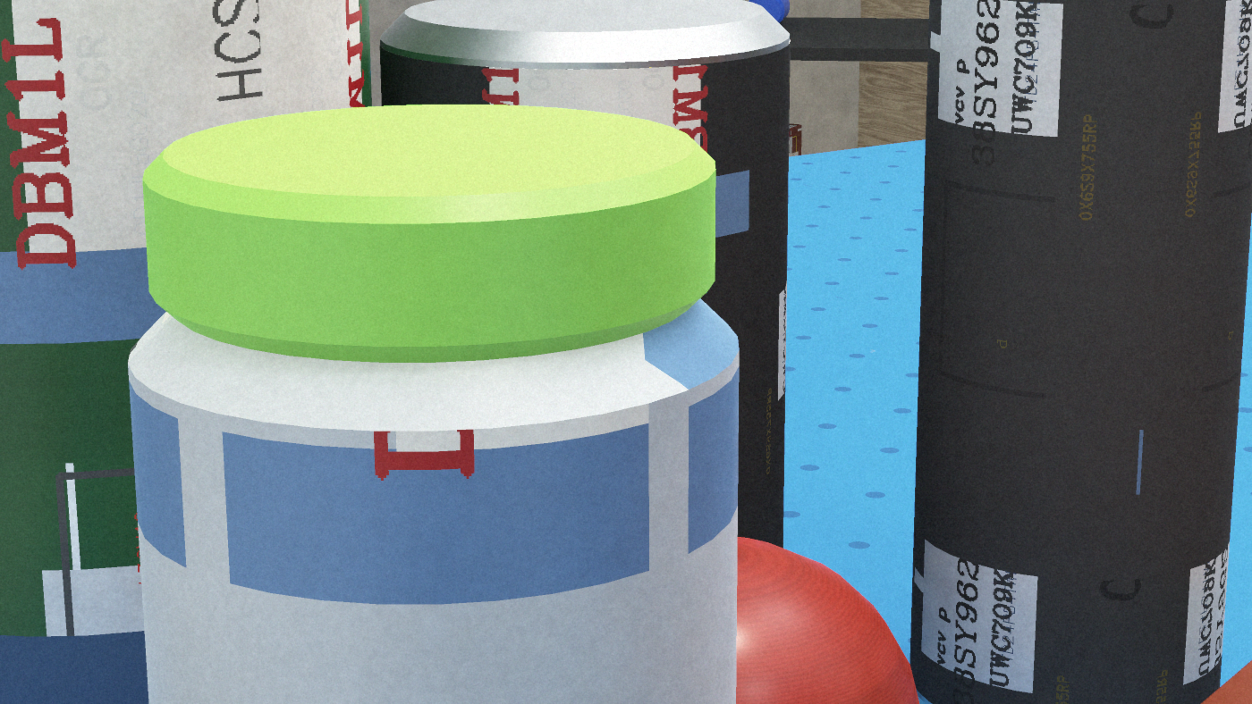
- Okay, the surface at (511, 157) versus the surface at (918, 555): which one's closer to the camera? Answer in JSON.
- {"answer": "surface at (511, 157)"}
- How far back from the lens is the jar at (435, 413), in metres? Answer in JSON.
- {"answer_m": 0.203}
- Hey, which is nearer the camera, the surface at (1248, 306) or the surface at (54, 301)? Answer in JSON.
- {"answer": "surface at (54, 301)"}
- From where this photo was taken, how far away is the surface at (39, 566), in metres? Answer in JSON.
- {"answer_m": 0.330}
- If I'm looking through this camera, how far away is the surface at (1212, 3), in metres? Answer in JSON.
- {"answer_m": 0.351}
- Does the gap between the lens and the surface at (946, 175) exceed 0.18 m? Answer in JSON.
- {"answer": true}
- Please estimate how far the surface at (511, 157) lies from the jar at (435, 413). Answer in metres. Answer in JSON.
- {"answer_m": 0.029}
